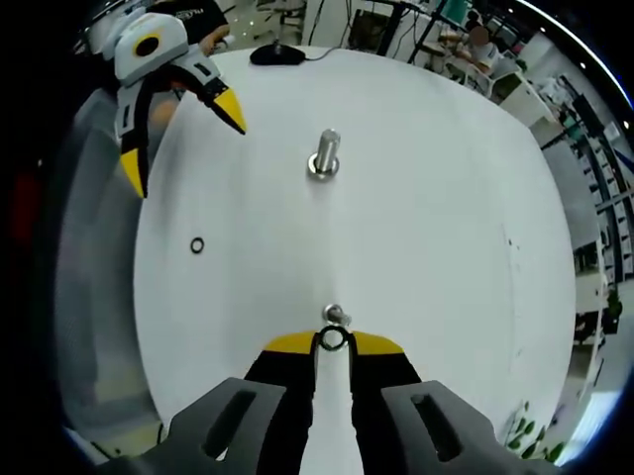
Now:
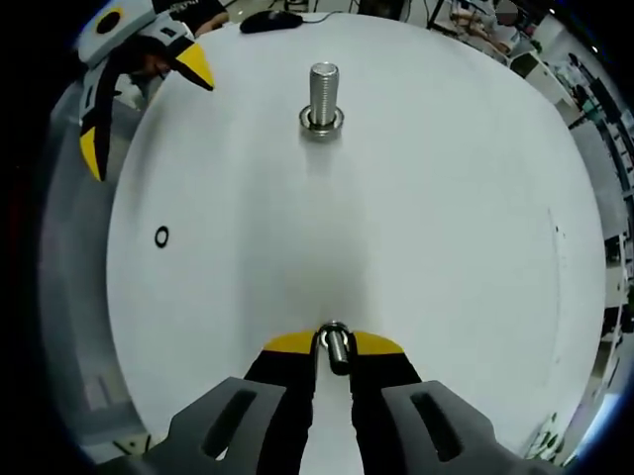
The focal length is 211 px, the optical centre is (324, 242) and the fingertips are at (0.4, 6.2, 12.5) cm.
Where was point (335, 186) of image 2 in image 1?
[333, 217]
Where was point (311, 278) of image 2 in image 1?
[315, 285]
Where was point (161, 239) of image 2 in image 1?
[197, 248]
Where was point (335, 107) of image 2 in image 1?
[334, 157]
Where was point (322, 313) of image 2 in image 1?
[322, 315]
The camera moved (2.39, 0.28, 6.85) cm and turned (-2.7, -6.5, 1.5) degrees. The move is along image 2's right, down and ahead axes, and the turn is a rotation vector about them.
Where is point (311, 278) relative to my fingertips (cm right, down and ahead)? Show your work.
Match in image 1: (315, 285)
Lens distortion: small
Corrected for the turn = (315, 285) rotated by (2.7, 6.5, -1.5) degrees = (340, 275)
Shift in x = 340 − 311 = 29 px
Pixels from centre = 340 − 324 = 16 px
Depth = (focal length × move right − pixels from centre × move ahead) / shift = (211 × 2.39 − 16 × 6.85) / 29 = (504.29 − 109.6) / 29 = 394.69 / 29 = 13.6 cm
Right of the camera = (x − centre x) × depth / focal length = (311 − 324) × 13.6 / 211 = -0.8 cm
Down from the camera = (y − centre y) × depth / focal length = (278 − 242) × 13.6 / 211 = 2.3 cm
From the fingertips = (right, down, depth) − fingertips = (-0.8, 2.3, 13.6) − (0.4, 6.2, 12.5) = (-1.2, -3.9, 1.1) cm
Between the fingers? no
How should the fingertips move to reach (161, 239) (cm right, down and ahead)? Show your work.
Match in image 1: (197, 248)
Lens distortion: too large to triangulate
Estimated depth ≈ 14.2 cm
Right of the camera ≈ -14.0 cm
Down from the camera ≈ -0.2 cm
From the fingertips = (right, down, depth) − fingertips = (-14.0, -0.2, 14.2) − (0.4, 6.2, 12.5) = (-14.4, -6.4, 1.7) cm
Between the fingers? no
